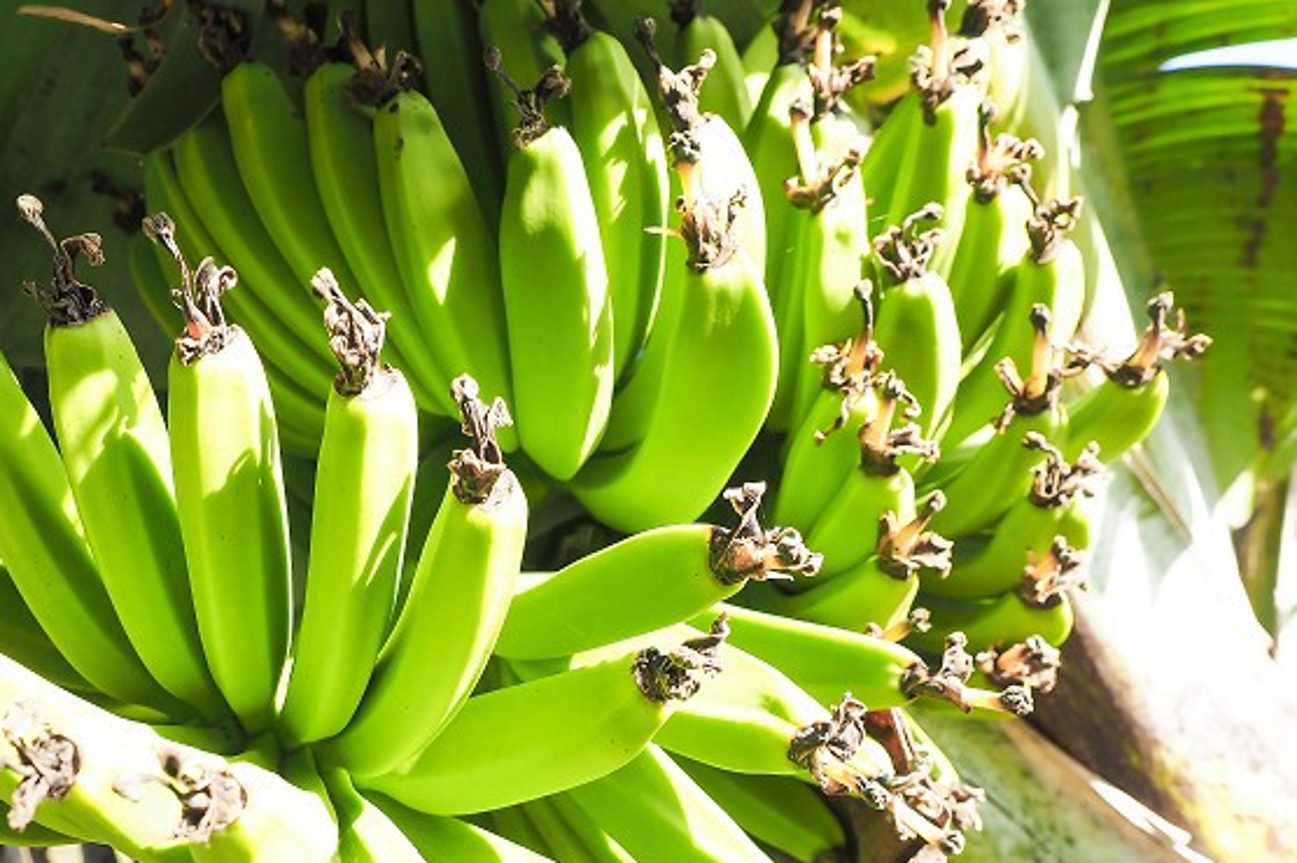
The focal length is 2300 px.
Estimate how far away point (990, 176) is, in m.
0.899
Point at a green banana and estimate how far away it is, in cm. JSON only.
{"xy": [117, 472], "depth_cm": 74.6}
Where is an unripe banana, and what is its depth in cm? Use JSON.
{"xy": [232, 493], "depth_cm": 72.5}
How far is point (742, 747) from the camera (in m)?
0.775
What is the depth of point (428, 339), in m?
0.860
